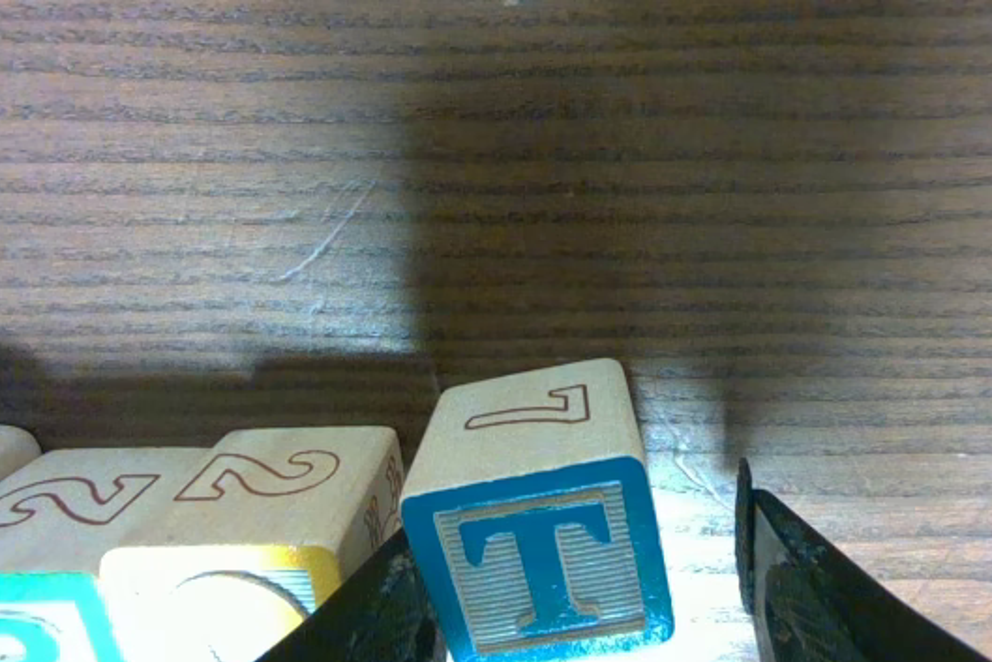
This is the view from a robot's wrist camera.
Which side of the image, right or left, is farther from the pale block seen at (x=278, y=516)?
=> right
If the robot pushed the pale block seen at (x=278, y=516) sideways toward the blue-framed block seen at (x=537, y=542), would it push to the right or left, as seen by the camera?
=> right
